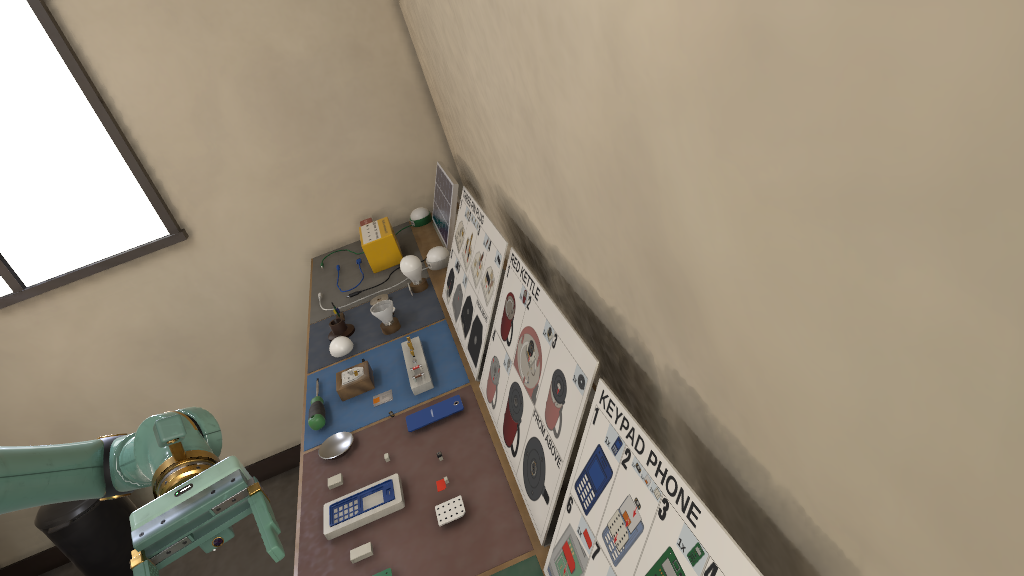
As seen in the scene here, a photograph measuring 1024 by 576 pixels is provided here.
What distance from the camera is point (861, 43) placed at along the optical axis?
0.281 meters

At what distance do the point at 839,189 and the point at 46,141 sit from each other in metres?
2.220

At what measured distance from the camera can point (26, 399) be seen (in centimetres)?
216.2

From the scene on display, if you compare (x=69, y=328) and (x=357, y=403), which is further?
(x=69, y=328)

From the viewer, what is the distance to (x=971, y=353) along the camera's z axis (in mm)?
289

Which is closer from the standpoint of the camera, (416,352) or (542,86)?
(542,86)

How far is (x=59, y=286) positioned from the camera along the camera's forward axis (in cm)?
201.2

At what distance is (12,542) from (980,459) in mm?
3067

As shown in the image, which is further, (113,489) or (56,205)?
(56,205)

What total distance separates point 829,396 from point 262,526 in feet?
1.687

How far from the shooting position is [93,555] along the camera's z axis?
213.6 centimetres

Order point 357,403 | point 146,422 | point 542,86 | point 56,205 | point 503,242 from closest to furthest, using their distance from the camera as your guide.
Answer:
1. point 146,422
2. point 542,86
3. point 503,242
4. point 357,403
5. point 56,205

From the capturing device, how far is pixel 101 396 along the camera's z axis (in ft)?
7.304

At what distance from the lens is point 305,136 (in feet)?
6.755

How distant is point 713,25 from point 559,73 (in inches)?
13.42

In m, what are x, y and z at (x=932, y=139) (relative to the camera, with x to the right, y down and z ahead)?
(0.177, -0.063, 0.264)

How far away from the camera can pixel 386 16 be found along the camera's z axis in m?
1.980

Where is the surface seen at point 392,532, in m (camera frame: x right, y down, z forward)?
(-0.190, 0.389, 0.999)

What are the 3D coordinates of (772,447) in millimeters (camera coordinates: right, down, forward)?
(226, 138, 545)

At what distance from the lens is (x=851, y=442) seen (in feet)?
1.372

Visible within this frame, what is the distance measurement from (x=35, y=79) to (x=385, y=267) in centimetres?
112.2

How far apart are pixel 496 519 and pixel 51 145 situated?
1.809 meters

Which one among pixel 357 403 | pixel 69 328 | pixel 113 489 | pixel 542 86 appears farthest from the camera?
pixel 69 328
